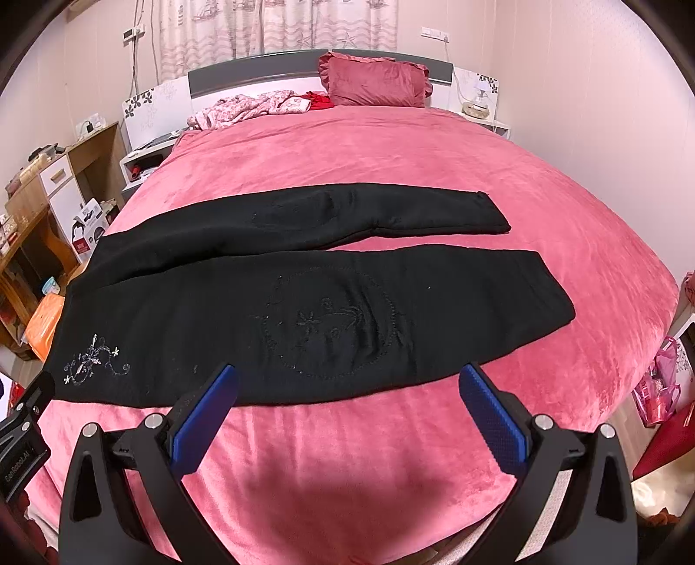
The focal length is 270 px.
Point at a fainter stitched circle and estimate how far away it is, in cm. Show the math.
Position in the image: (330, 326)
Edge pixels: (261, 322), (395, 322)
Size in the image = 395 − 261 = 134 px
Real size ≈ 13.9 cm
Depth = focal length × real size ÷ size in the image = 270 × 13.9 ÷ 134 = 28.0 cm
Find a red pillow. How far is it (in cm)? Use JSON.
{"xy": [374, 83], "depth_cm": 124.3}
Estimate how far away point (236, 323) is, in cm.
26.6
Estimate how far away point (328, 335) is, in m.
0.262
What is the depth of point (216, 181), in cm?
51.2
